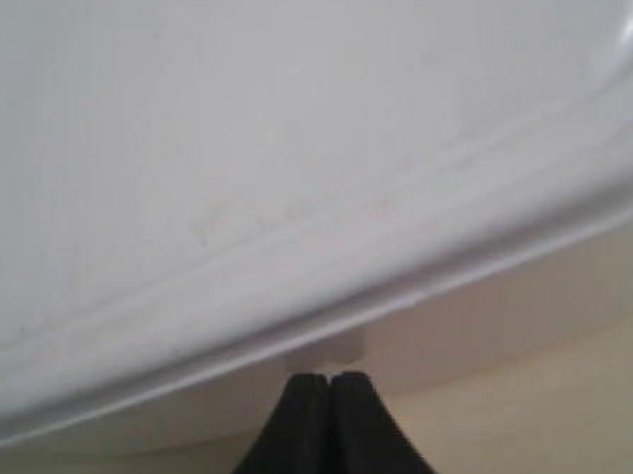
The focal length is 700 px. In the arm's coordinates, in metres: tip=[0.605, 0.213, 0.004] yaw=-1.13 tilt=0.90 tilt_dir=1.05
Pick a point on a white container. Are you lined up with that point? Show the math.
White container: pixel (201, 146)
Spot straight below the gripper: (412, 435)
Offset right in the picture ≈ -0.007 m
Offset up in the picture ≈ 0.043 m
Picture right, in the arm's axes = (cos(yaw), sin(yaw)) = (cos(-1.13), sin(-1.13)) = (0.427, -0.904)
Picture up, in the arm's axes = (-sin(yaw), cos(yaw)) = (0.904, 0.427)
Move = offset right · picture right + offset up · picture up = -0.007 · (0.427, -0.904) + 0.043 · (0.904, 0.427) = (0.036, 0.025) m
Goal = tip + move = (0.605, 0.213) + (0.036, 0.025) = (0.641, 0.238) m
Distance to move = √(0.036² + 0.025²) = 0.044 m
Lined up (within 0.02 m)? 0.044 ≥ 0.02, so no
